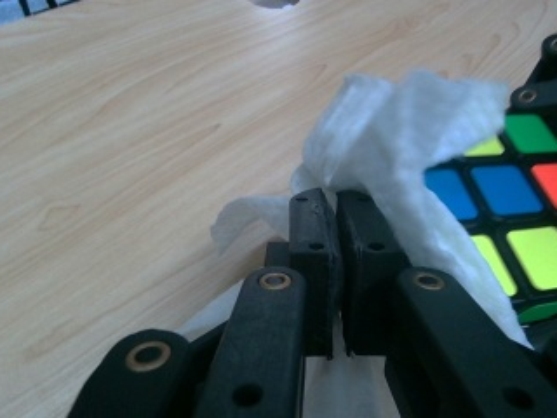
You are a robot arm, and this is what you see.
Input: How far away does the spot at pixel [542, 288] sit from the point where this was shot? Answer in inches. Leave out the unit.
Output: 3.0
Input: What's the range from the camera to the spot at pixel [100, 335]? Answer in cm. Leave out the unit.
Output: 16.1
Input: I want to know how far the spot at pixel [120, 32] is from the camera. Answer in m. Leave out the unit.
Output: 0.292
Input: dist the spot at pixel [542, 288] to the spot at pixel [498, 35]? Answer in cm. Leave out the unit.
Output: 31.8
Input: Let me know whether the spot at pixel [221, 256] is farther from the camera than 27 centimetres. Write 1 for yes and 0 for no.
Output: 0
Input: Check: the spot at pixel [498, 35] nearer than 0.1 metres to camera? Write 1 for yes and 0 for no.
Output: 0
